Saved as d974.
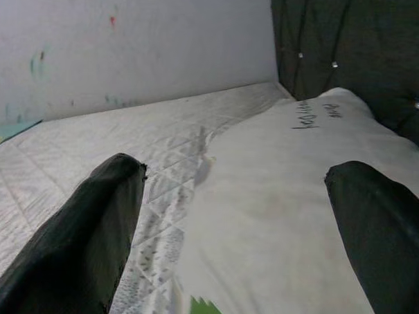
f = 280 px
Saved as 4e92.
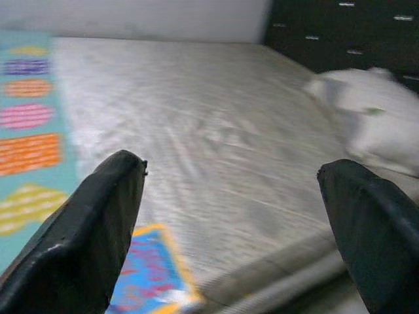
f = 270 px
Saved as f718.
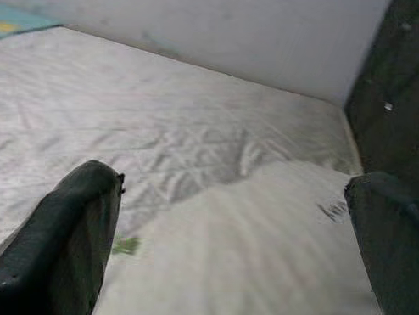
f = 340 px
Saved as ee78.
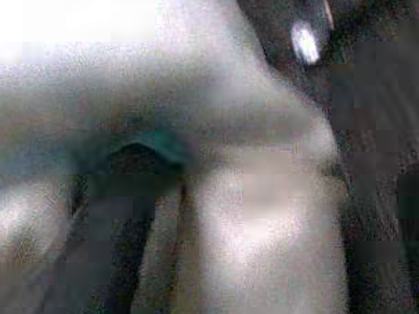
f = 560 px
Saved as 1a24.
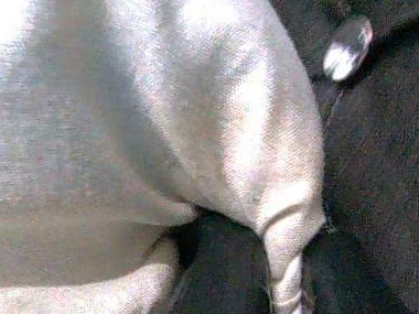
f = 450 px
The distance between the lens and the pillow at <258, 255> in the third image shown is 36.5 cm.
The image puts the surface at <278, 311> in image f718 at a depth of 31.7 cm.
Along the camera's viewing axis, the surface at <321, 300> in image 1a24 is 6.5 cm out.
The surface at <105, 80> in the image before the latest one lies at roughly 8.4 cm from the camera.
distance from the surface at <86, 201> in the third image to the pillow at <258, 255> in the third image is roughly 31.6 cm
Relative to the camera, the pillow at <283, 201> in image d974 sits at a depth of 26.2 cm.
